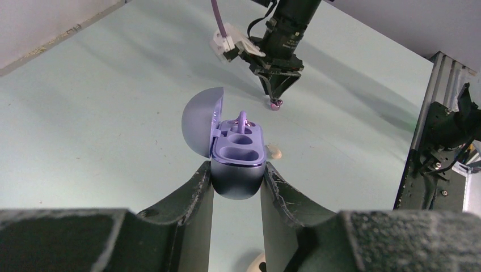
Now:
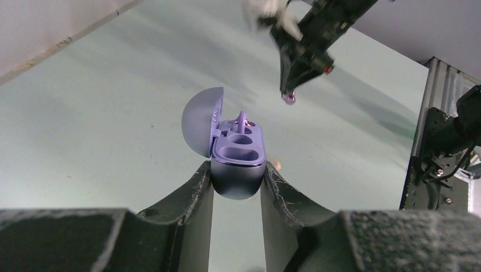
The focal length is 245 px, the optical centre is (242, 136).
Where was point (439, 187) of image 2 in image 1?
[437, 180]
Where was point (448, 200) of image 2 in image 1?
[445, 193]
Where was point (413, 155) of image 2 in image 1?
[412, 148]
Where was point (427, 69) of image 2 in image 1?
[432, 64]
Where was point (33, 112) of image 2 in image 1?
[44, 96]
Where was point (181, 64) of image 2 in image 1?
[187, 53]
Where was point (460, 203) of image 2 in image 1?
[457, 196]
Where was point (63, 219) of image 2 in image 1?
on the gripper
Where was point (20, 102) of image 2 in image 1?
[32, 86]
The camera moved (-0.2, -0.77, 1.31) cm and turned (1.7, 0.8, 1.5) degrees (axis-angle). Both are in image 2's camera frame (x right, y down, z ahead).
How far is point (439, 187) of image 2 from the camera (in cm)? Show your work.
Match in image 1: (437, 180)
Lens distortion: small
Without the rotation = (437, 180) rotated by (-1.7, -0.8, -1.5) degrees = (434, 182)
Disparity in x = 434 - 439 = -5 px, too small to triangulate
Estimated depth ≈ 47.8 cm
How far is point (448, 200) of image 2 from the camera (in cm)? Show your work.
Match in image 1: (445, 193)
Lens distortion: small
Without the rotation = (445, 193) rotated by (-1.7, -0.8, -1.5) degrees = (442, 195)
Disparity in x = 442 - 448 = -6 px, too small to triangulate
Estimated depth ≈ 46.6 cm
